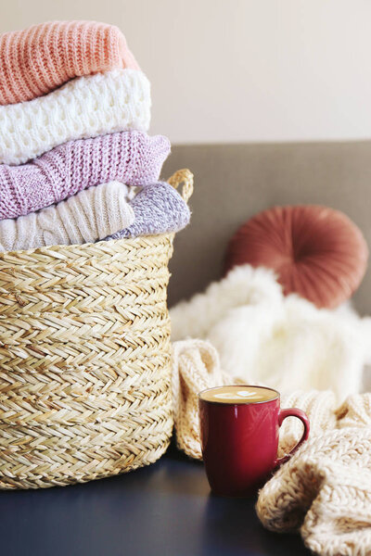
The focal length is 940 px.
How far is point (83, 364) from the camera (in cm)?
100.9
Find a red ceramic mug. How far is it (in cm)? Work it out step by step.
Location: (242, 436)
Endpoints: (232, 496), (250, 385)
Apparent size = sqrt((250 - 232)^2 + (496 - 385)^2) = 112 px
Actual size: about 11.7 cm
Distance from the camera = focal length * actual size / apparent size = 940 * 11.7 / 112 = 98.2 cm
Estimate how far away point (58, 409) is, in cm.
100.2
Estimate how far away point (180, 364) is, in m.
1.196
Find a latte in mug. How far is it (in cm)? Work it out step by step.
Location: (238, 395)
Endpoints: (199, 395), (277, 395)
Apparent size = 277 - 199 = 78 px
Actual size: about 8.4 cm
Distance from the camera = focal length * actual size / apparent size = 940 * 8.4 / 78 = 101.2 cm
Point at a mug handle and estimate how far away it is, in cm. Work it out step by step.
Location: (304, 434)
Endpoints: (287, 461), (297, 408)
Apparent size = sqrt((297 - 287)^2 + (461 - 408)^2) = 54 px
Actual size: about 5.7 cm
Distance from the camera = focal length * actual size / apparent size = 940 * 5.7 / 54 = 99.2 cm
